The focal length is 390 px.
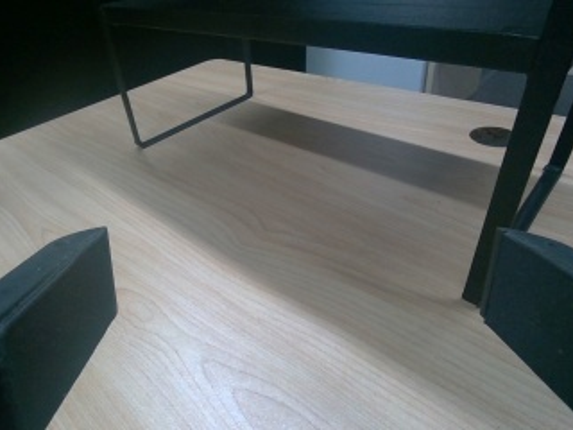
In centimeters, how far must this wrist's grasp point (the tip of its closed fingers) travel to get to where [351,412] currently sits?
17.3

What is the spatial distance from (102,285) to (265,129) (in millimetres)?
528

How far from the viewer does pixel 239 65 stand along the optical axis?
89.5cm

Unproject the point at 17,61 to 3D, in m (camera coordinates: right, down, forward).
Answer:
(-0.594, -0.338, 0.816)

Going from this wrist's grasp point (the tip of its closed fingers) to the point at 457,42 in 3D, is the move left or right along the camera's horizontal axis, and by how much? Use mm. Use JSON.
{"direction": "right", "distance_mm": 91}

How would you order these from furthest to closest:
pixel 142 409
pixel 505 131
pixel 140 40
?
pixel 140 40 → pixel 505 131 → pixel 142 409

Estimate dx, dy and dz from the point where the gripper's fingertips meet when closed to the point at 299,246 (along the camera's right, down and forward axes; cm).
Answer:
(1.0, 2.3, 25.5)

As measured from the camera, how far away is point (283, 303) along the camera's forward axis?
0.312 m

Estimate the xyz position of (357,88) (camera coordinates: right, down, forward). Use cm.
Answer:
(12.4, -22.5, 70.0)

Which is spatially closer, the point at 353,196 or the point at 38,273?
the point at 38,273

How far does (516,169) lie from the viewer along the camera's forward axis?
23.4 cm

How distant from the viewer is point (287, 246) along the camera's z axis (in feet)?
1.210

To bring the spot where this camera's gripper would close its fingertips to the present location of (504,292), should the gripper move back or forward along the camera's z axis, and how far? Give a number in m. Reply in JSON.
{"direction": "back", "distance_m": 0.024}

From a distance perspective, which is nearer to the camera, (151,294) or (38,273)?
(38,273)

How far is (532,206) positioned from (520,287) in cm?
34.7

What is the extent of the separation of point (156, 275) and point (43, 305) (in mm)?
300

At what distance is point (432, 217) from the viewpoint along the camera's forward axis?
0.385 meters

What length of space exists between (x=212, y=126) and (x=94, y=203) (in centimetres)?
23.3

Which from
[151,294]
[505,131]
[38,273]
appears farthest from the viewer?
[505,131]

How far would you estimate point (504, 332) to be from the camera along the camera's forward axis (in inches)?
3.50

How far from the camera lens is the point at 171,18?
0.390 meters

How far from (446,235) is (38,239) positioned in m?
0.419

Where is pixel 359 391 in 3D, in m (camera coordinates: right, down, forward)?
(0.045, 0.112, 0.249)

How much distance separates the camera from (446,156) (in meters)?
0.479

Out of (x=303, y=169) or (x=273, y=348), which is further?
(x=303, y=169)

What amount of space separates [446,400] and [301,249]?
0.554 ft

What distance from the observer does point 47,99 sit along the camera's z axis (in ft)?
2.904
